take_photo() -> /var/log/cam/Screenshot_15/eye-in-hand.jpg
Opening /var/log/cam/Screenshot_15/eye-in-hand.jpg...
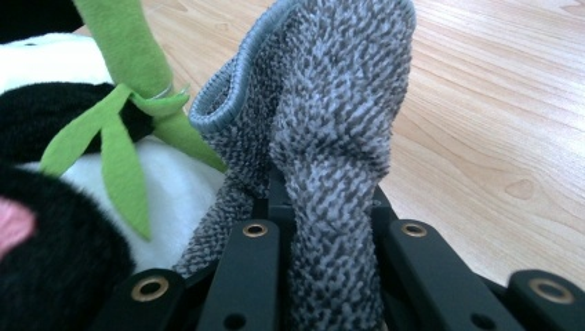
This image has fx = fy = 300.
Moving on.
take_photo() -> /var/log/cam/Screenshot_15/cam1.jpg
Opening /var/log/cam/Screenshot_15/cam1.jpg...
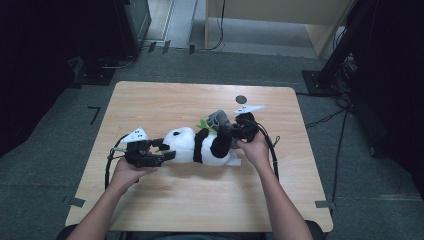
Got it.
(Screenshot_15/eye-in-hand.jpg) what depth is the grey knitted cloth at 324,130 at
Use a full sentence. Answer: The grey knitted cloth at 324,130 appears at a camera distance of 7.3 cm.
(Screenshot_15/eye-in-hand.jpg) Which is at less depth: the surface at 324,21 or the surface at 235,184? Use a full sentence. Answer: Of the surface at 324,21 and the surface at 235,184, the one in front from the camera's view is the surface at 324,21.
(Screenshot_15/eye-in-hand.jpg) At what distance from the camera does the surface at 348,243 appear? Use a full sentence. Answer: The surface at 348,243 sits 6.8 cm from the camera.
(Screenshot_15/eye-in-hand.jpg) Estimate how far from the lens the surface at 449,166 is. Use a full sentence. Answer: Measured from the camera, the surface at 449,166 is 18.3 cm away.
